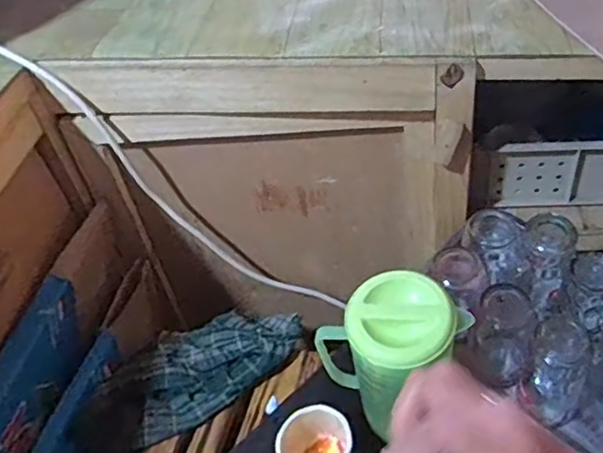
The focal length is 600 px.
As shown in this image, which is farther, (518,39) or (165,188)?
(165,188)

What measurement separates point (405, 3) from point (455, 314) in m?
0.476

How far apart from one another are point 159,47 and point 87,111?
0.132 meters

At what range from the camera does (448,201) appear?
91.2cm

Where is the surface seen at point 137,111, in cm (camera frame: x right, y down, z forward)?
(-22.0, -16.1, 86.6)

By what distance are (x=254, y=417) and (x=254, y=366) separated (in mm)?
68

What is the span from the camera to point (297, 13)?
0.841 m

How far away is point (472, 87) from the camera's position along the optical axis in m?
0.753

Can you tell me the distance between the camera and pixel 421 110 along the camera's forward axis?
796 mm

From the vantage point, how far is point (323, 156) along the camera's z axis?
0.929 meters

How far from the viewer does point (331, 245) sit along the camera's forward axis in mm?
1061

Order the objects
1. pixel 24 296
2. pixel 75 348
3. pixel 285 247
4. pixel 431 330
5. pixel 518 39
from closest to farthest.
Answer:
1. pixel 431 330
2. pixel 518 39
3. pixel 24 296
4. pixel 75 348
5. pixel 285 247

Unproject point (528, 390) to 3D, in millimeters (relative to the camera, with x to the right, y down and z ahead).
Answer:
(273, 196, 718)

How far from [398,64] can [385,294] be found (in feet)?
1.000

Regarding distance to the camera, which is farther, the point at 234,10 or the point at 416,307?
the point at 234,10

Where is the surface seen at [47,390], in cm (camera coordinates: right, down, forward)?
(-31.3, 20.1, 87.6)

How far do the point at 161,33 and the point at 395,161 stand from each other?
14.96 inches

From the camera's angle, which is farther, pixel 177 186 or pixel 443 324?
pixel 177 186

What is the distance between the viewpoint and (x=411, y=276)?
2.084ft

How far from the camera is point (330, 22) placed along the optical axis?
820mm

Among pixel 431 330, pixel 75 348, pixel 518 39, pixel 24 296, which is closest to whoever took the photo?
pixel 431 330

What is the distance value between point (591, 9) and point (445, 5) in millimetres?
208

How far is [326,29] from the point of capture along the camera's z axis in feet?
2.642
